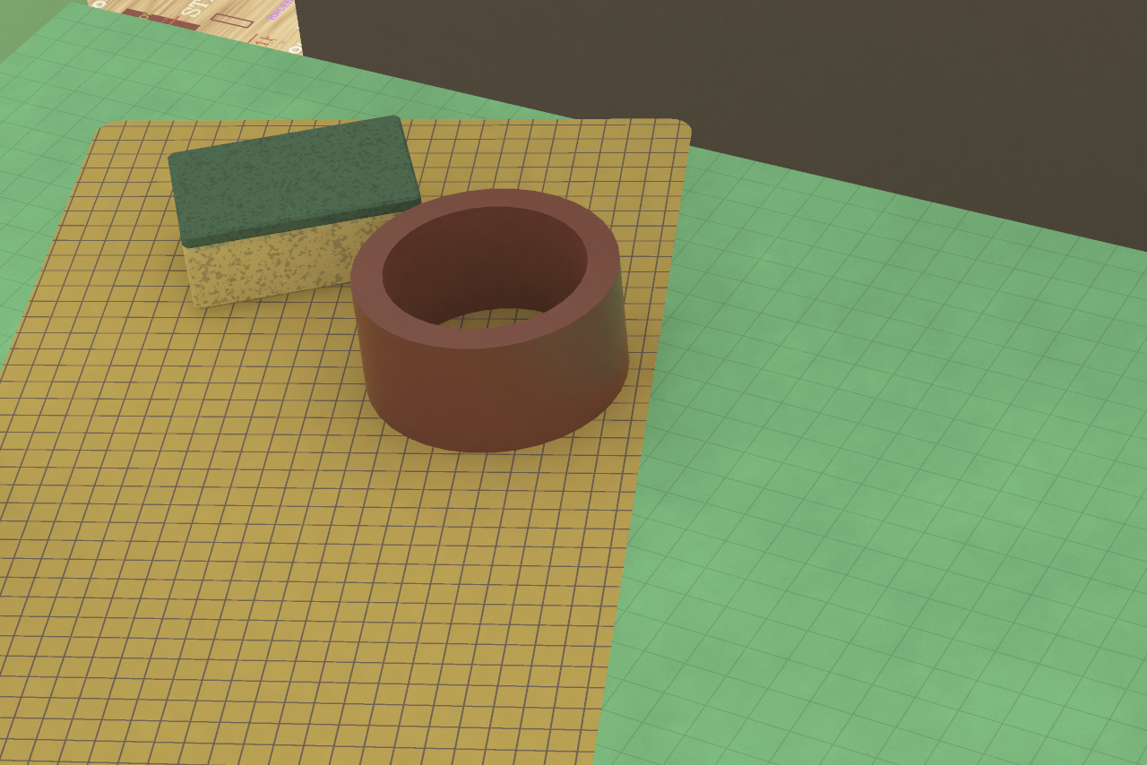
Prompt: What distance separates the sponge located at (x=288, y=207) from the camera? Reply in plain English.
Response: Measured from the camera, the sponge located at (x=288, y=207) is 133 cm away.

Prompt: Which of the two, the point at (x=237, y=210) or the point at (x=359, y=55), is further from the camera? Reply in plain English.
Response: Between the point at (x=237, y=210) and the point at (x=359, y=55), the greater distance from the camera belongs to the point at (x=359, y=55).

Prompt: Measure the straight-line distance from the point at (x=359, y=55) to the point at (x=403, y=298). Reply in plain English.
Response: A straight line from the point at (x=359, y=55) to the point at (x=403, y=298) would be 45 cm long.

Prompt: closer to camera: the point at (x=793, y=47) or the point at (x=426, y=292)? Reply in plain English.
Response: Of the point at (x=793, y=47) and the point at (x=426, y=292), the lower depth value goes to the point at (x=426, y=292).

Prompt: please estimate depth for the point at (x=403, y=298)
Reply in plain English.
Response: The z-distance from the camera to the point at (x=403, y=298) is 130 cm.

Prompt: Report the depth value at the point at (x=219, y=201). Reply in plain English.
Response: The depth of the point at (x=219, y=201) is 134 cm.

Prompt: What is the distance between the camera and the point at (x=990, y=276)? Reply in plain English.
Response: In camera coordinates, the point at (x=990, y=276) has a depth of 132 cm.

